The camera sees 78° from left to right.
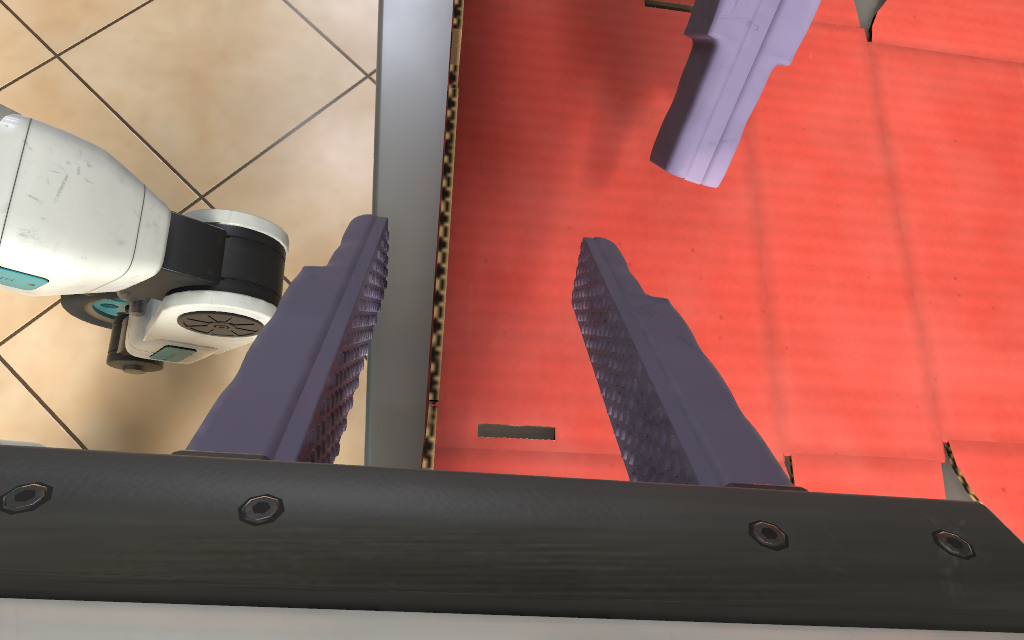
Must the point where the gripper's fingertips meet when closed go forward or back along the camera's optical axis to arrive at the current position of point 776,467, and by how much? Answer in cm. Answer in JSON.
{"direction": "back", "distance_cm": 10.1}

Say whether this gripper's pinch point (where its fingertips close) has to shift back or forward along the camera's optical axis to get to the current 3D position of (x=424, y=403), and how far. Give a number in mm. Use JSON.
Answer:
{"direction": "forward", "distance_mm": 21}

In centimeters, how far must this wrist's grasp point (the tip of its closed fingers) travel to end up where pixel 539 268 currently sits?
4.6

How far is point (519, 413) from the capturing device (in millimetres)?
229

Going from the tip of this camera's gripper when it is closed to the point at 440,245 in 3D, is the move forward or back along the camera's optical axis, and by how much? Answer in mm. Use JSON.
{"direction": "back", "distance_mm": 34}

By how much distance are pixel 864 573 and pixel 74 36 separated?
4.947ft

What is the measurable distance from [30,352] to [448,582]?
1.20 meters

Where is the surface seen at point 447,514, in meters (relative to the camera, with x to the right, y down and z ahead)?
(-0.007, 0.022, 0.072)

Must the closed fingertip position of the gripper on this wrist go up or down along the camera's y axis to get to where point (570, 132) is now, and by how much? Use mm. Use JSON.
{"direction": "up", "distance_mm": 61}

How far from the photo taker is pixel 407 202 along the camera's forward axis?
0.827 feet

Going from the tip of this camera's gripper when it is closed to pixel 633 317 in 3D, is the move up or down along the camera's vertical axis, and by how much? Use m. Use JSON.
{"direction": "down", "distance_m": 0.018}

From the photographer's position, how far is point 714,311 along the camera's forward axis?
0.25m

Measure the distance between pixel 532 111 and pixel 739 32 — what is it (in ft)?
0.31

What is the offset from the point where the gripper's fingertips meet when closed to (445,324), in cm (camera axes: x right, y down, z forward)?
(-1.5, 2.1, 2.9)

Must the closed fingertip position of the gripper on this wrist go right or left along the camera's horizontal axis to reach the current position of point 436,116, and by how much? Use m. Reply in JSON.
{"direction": "left", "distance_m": 0.022}

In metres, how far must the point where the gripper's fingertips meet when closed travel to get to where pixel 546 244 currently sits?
0.05

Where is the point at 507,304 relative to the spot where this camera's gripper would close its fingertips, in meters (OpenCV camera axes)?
(0.008, 0.013, 0.035)

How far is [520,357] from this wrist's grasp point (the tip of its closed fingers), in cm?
4.6

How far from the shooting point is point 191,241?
0.62 meters

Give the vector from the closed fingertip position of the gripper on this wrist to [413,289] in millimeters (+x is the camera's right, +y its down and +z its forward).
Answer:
(-28, 8, 34)
